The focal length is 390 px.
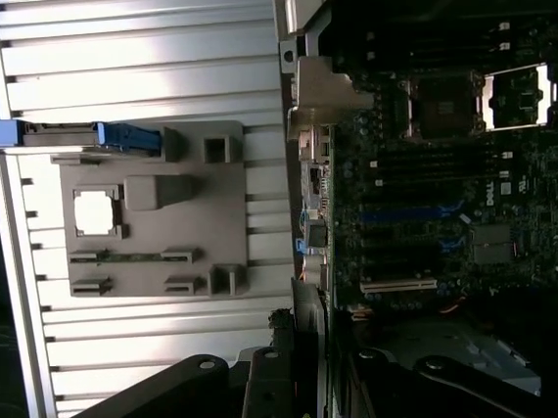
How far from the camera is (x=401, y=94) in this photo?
16.68 inches

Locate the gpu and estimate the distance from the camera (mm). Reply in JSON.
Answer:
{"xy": [310, 350], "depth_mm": 132}

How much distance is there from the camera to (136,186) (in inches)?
12.54

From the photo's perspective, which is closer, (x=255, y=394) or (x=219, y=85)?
(x=255, y=394)

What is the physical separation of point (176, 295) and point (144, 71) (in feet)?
0.870

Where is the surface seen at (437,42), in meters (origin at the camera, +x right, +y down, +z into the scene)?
(0.173, -0.182, 0.415)

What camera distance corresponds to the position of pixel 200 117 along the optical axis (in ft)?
1.493

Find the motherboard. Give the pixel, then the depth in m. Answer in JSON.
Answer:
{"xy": [447, 199], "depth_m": 0.434}

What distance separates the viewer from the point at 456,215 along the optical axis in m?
0.436

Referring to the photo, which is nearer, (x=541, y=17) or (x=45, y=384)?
(x=541, y=17)

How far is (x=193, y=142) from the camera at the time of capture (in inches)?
17.84

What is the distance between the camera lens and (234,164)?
45.4cm

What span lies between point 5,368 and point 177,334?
1344 millimetres

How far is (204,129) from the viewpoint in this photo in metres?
0.451

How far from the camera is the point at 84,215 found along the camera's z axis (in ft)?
1.475

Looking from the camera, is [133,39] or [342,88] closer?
[342,88]

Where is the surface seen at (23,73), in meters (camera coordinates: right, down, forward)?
(-0.300, -0.159, 0.459)

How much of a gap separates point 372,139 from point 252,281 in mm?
220

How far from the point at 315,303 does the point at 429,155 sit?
13.25 inches
